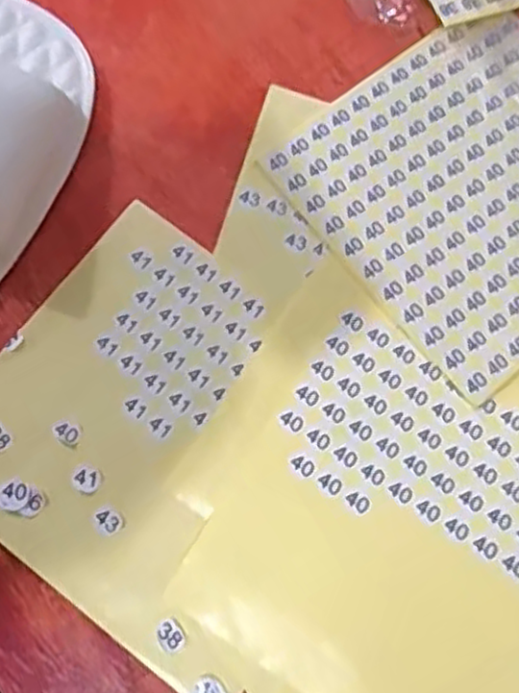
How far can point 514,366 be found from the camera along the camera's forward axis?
1.142 feet

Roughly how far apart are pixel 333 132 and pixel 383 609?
0.737 ft

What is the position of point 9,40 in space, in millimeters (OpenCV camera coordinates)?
(-126, -154, 341)

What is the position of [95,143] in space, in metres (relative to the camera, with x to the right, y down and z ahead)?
(-0.082, -0.100, 0.342)

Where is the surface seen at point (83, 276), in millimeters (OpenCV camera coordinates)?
(-83, -33, 327)

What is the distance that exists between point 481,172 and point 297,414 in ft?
0.514

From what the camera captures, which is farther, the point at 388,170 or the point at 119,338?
the point at 388,170

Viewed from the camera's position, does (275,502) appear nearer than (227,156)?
Yes

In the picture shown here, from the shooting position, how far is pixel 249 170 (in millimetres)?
354

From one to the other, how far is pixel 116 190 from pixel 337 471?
0.166 metres

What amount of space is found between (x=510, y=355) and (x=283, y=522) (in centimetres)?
13.2

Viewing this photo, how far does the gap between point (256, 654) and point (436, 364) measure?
150mm

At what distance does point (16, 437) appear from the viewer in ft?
1.008

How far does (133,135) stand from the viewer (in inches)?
13.70

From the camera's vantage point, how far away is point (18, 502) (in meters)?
0.300

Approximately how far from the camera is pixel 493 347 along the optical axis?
348 millimetres

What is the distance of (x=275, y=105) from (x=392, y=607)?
24.2 centimetres

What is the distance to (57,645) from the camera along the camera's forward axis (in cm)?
29.1

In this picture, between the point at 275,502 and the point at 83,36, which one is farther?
the point at 83,36

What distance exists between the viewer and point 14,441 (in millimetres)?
307

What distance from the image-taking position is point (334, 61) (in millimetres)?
375
